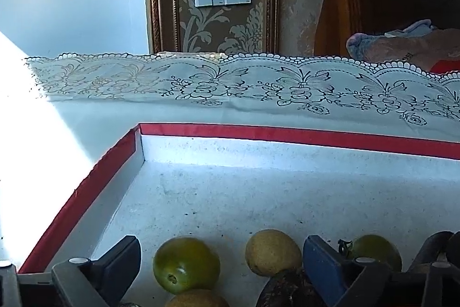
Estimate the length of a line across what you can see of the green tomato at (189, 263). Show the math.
True size ≈ 3.4 cm
Edges: (152, 269), (219, 259)
Size in the image = √((219 - 152)² + (269 - 259)²) = 68 px
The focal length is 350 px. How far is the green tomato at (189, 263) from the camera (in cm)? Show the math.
Distance = focal length × true size / size in the image = 350 × 3.4 / 68 = 17.5 cm
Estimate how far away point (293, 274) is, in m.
0.156
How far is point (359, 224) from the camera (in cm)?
21.5
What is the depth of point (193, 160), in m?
0.276
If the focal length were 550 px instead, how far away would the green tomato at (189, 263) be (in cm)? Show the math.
Distance = focal length × true size / size in the image = 550 × 3.4 / 68 = 27.5 cm
